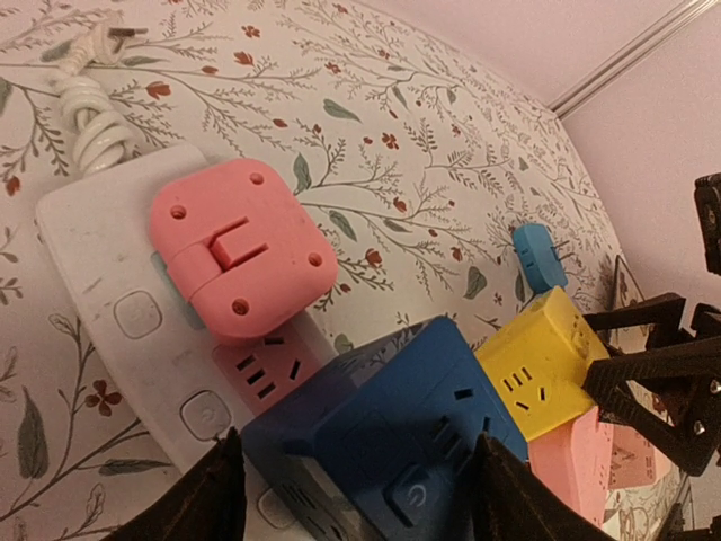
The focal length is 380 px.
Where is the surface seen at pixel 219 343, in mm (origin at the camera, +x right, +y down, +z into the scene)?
(-49, 28, 129)

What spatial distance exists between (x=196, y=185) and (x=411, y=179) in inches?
7.20

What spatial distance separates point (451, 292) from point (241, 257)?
6.34 inches

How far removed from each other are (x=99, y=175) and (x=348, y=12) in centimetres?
34.0

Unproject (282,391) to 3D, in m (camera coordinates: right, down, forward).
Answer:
(-0.028, 0.046, 0.134)

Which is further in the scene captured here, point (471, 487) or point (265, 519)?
point (265, 519)

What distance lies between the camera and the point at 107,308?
4.36 inches

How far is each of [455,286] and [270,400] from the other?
164mm

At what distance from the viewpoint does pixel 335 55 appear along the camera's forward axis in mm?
299

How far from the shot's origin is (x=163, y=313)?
12.2 cm

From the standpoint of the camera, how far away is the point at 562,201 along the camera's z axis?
0.45 m

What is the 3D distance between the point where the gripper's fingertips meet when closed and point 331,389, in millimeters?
21

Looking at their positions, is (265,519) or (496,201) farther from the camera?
(496,201)

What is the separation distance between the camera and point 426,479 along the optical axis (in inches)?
3.27

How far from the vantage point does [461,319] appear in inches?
9.71

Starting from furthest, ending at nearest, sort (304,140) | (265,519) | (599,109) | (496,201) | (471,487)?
(599,109), (496,201), (304,140), (265,519), (471,487)

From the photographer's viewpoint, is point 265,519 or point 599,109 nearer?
point 265,519

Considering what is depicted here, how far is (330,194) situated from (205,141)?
0.08 metres

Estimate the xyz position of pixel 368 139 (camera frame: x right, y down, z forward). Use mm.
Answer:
(9, -92, 272)

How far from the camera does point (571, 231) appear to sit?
1.391 feet

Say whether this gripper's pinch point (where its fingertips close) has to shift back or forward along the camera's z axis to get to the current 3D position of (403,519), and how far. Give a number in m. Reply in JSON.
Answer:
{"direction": "back", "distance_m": 0.018}

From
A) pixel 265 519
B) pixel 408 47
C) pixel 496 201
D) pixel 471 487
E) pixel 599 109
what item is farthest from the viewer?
pixel 599 109

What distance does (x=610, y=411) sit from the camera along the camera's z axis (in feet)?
0.48

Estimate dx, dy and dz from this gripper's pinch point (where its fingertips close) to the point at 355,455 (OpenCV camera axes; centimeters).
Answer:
(-0.1, -1.0, -1.6)

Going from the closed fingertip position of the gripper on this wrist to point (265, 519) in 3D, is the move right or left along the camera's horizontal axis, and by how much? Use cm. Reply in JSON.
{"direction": "left", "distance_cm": 3.2}

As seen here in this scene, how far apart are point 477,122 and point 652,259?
440mm

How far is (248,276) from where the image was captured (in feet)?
0.42
